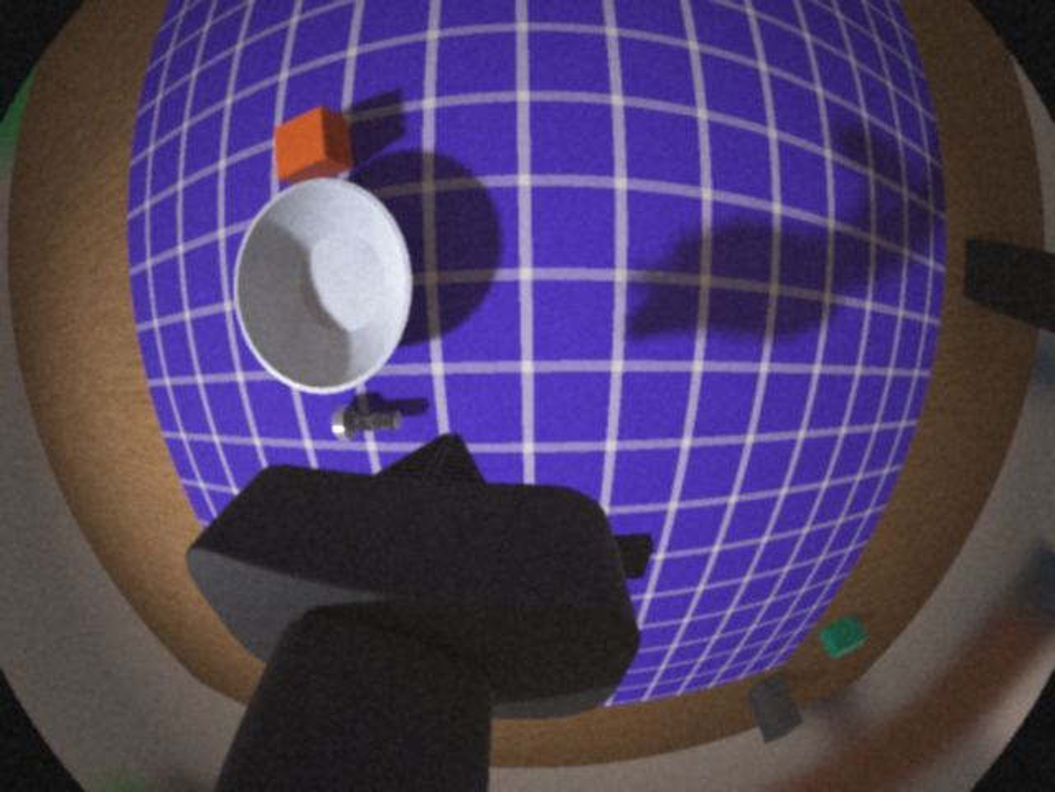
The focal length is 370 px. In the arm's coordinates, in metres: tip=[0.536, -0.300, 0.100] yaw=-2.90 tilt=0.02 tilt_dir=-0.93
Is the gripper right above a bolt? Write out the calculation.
Bolt: pixel (365, 421)
Spot straight below the gripper: (478, 383)
Offset right in the picture ≈ -0.070 m
Offset up in the picture ≈ -0.022 m
Picture right, in the arm's axes = (cos(yaw), sin(yaw)) = (cos(-2.90), sin(-2.90)) = (-0.971, -0.239)
Picture up, in the arm's axes = (-sin(yaw), cos(yaw)) = (0.239, -0.971)
Move = offset right * picture right + offset up * picture up = -0.070 * (-0.971, -0.239) + (-0.022) * (0.239, -0.971) = (0.063, 0.038) m
New position = tip + move = (0.536, -0.300) + (0.063, 0.038) = (0.599, -0.262) m
Distance to move = sqrt(0.063^2 + 0.038^2) = 0.074 m
Lined up (within 0.02 m)? 0.074 >= 0.02, so no
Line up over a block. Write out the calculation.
Block: pixel (312, 146)
Spot straight below the gripper: (478, 383)
Offset right in the picture ≈ -0.089 m
Offset up in the picture ≈ 0.140 m
Picture right, in the arm's axes = (cos(yaw), sin(yaw)) = (cos(-2.90), sin(-2.90)) = (-0.971, -0.239)
Picture up, in the arm's axes = (-sin(yaw), cos(yaw)) = (0.239, -0.971)
Move = offset right * picture right + offset up * picture up = -0.089 * (-0.971, -0.239) + 0.140 * (0.239, -0.971) = (0.120, -0.115) m
New position = tip + move = (0.536, -0.300) + (0.120, -0.115) = (0.656, -0.415) m
Distance to move = sqrt(0.120^2 + (-0.115)^2) = 0.166 m
Already lined up (within 0.02 m)? 0.166 >= 0.02, so no
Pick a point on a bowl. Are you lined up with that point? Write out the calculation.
Bowl: pixel (323, 286)
Spot straight below the gripper: (478, 383)
Offset right in the picture ≈ -0.097 m
Offset up in the picture ≈ 0.060 m
Picture right, in the arm's axes = (cos(yaw), sin(yaw)) = (cos(-2.90), sin(-2.90)) = (-0.971, -0.239)
Picture up, in the arm's axes = (-sin(yaw), cos(yaw)) = (0.239, -0.971)
Move = offset right * picture right + offset up * picture up = -0.097 * (-0.971, -0.239) + 0.060 * (0.239, -0.971) = (0.109, -0.035) m
New position = tip + move = (0.536, -0.300) + (0.109, -0.035) = (0.645, -0.335) m
Distance to move = sqrt(0.109^2 + (-0.035)^2) = 0.114 m
Lined up (within 0.02 m)? 0.114 >= 0.02, so no
